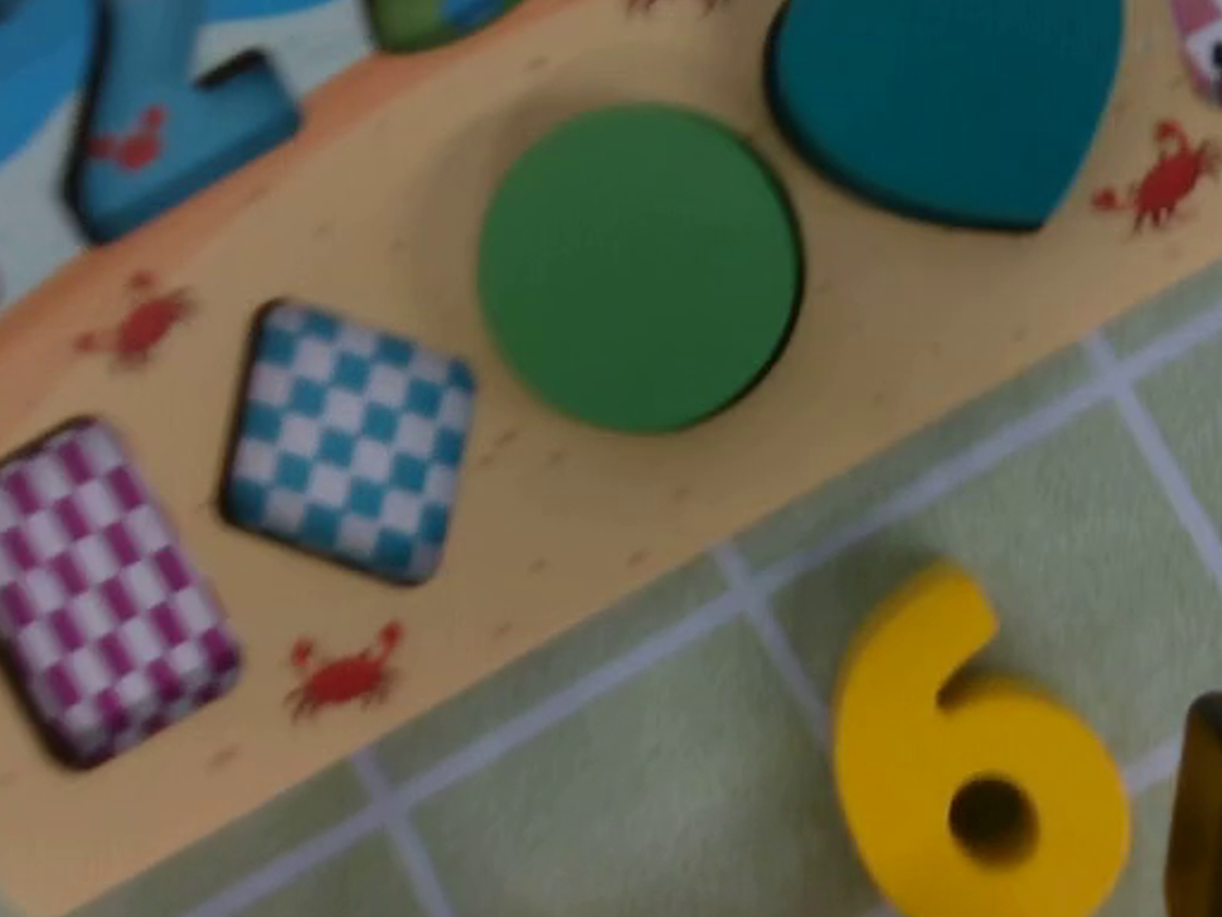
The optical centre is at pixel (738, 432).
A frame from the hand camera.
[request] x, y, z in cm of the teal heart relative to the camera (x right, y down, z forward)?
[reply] (2.1, -3.7, 14.9)
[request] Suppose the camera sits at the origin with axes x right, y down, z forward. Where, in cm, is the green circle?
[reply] (-1.0, -1.9, 14.9)
